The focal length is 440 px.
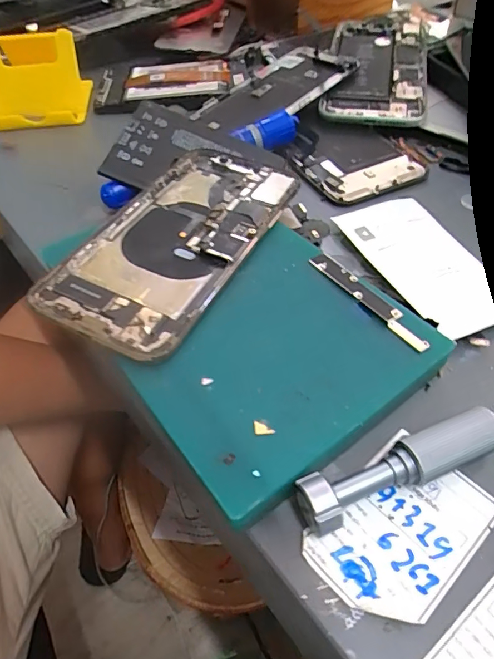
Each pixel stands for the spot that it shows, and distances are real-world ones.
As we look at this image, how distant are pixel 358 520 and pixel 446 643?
0.038m

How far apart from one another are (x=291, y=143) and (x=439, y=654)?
27.4cm

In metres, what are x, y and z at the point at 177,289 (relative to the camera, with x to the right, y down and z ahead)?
(-0.030, -0.017, 0.194)

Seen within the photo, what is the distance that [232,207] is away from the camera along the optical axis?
22.6 centimetres

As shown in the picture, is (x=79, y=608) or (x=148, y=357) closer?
(x=148, y=357)

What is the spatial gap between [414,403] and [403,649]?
8.3 centimetres

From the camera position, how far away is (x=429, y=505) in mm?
148

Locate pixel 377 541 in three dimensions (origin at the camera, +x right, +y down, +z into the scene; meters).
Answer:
(0.042, 0.068, 0.141)

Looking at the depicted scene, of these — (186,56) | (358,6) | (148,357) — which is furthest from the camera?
(358,6)

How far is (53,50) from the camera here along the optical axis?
1.132 feet

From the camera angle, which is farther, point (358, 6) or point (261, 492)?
point (358, 6)

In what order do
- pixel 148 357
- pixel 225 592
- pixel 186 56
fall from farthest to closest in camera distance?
pixel 225 592 → pixel 186 56 → pixel 148 357

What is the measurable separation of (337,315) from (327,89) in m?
0.221

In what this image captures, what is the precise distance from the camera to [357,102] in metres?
0.318

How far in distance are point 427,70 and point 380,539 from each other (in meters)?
0.343

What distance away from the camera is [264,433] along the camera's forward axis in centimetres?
14.9

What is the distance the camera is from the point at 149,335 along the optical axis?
0.573ft

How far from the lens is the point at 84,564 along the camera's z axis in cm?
79.6

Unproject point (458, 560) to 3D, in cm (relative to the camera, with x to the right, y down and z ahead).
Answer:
(6.5, 7.1, 13.6)

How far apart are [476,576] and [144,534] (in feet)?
1.790

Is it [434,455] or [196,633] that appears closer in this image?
[434,455]

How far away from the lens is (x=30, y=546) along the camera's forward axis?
40.2cm

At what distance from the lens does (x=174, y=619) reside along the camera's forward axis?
74.1cm
